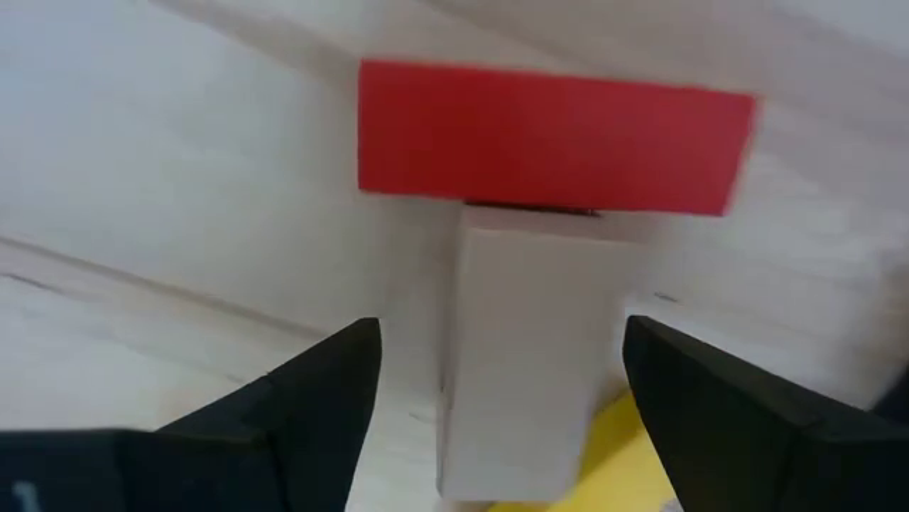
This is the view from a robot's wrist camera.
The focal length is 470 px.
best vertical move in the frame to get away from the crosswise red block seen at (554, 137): down
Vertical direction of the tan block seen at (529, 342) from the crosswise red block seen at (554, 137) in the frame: down
